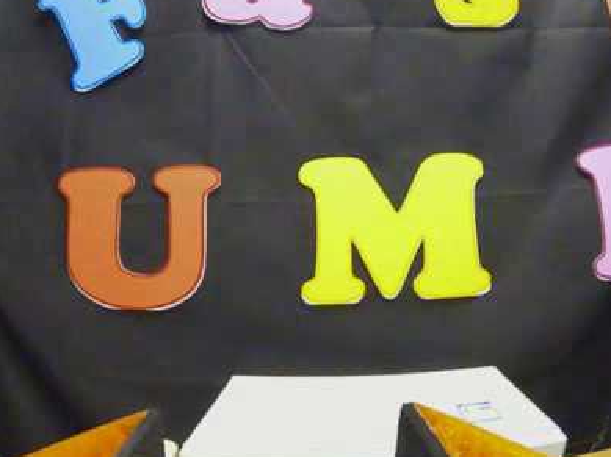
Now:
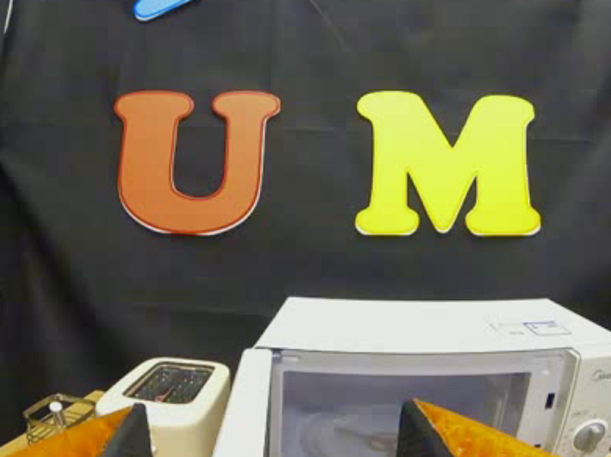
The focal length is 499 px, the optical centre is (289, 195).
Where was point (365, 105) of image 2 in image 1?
[307, 174]
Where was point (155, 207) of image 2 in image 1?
[105, 284]
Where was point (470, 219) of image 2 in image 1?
[418, 284]
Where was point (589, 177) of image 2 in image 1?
[543, 230]
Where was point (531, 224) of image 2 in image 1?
[482, 284]
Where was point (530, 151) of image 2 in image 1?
[479, 209]
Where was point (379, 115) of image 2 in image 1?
[322, 183]
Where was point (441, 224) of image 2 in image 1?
[388, 290]
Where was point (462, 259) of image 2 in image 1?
[412, 323]
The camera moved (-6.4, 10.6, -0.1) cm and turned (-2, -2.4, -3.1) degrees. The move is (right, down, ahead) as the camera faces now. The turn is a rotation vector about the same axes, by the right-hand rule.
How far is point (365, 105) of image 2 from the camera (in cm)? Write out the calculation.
Match in image 1: (307, 174)
Lens distortion: too large to triangulate
Depth ~ 83.5 cm
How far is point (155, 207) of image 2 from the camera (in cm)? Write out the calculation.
Match in image 1: (105, 284)
Lens distortion: too large to triangulate
Depth ~ 83.5 cm
